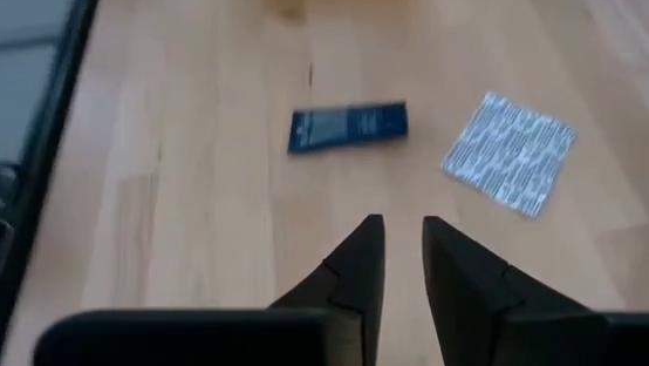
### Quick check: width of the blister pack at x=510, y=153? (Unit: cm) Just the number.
8.2

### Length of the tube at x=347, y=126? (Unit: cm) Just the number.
10.0

